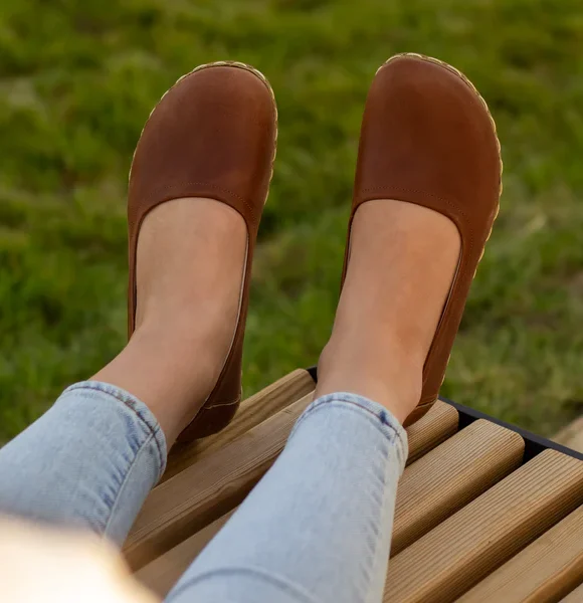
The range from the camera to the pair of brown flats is 30.4 inches.
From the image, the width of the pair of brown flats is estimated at 10.0 inches.
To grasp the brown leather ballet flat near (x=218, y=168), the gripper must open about 3.6 inches.
